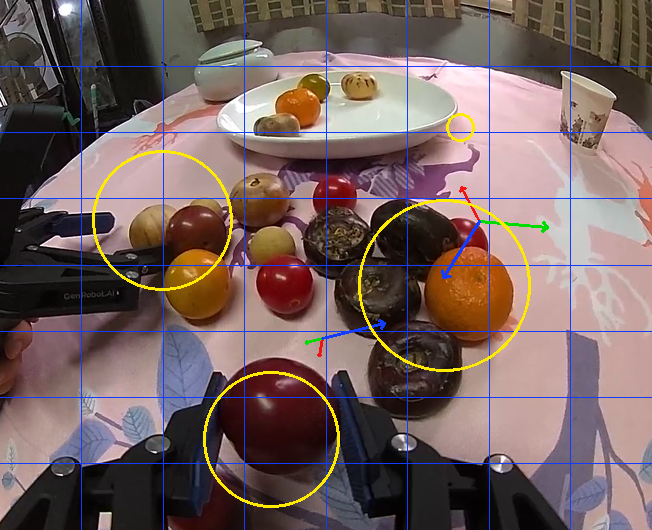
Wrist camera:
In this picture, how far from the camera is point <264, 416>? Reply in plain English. Roughly 88 mm.
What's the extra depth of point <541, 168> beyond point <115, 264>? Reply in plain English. 113 mm farther.
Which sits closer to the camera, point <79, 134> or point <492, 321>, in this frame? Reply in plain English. That's point <492, 321>.
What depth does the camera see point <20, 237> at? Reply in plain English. Roughly 128 mm.
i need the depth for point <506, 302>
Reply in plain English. Point <506, 302> sits about 137 mm away.
